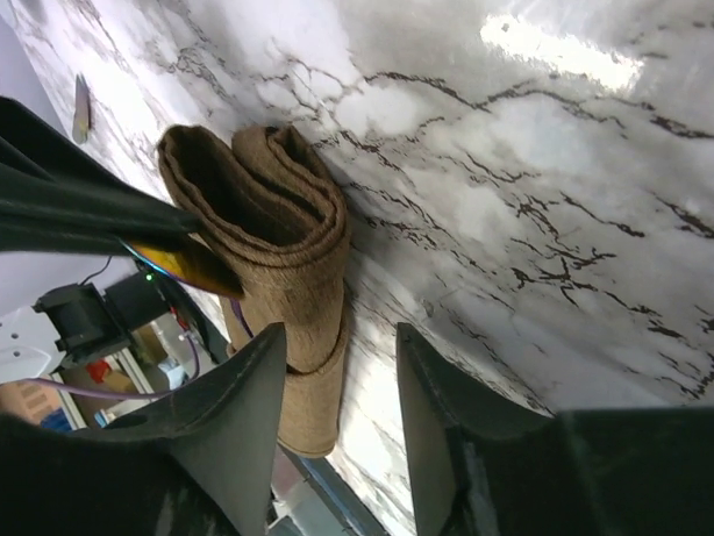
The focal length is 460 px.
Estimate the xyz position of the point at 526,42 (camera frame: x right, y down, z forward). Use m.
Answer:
(0.030, -0.040, 0.080)

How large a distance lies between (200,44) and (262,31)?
1.95 inches

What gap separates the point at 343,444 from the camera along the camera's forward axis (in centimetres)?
31.5

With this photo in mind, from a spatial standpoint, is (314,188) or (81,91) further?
(81,91)

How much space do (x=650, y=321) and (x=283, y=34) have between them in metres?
0.12

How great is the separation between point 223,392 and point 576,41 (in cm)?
8.9

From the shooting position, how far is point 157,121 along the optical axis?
10.59 inches

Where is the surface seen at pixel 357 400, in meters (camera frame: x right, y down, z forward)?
(0.000, 0.072, 0.246)

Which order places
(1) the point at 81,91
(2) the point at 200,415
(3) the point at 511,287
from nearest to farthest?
(2) the point at 200,415
(3) the point at 511,287
(1) the point at 81,91

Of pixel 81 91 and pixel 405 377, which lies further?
pixel 81 91

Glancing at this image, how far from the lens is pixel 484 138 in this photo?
98 mm

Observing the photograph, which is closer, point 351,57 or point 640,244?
point 640,244

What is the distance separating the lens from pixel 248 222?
16.4 cm

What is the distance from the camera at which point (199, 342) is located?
57.4 centimetres

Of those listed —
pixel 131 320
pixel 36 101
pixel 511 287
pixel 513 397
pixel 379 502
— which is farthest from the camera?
pixel 36 101

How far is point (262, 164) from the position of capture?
152 mm

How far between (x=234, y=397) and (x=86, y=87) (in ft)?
1.27

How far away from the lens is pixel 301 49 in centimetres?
13.0

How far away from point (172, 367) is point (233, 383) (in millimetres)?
2429

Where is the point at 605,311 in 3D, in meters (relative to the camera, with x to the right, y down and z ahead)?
(0.052, 0.009, 0.095)

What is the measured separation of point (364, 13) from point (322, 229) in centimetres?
6.1

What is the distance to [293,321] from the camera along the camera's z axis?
156 mm

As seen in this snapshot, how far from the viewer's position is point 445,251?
0.414ft
